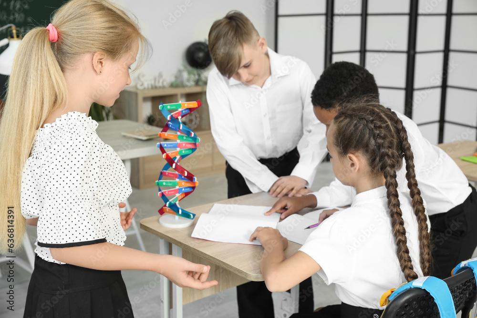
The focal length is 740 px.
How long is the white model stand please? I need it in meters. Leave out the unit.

0.09

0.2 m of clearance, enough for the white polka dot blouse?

No.

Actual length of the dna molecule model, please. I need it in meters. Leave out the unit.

0.30

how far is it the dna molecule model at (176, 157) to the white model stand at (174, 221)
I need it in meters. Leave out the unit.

0.17

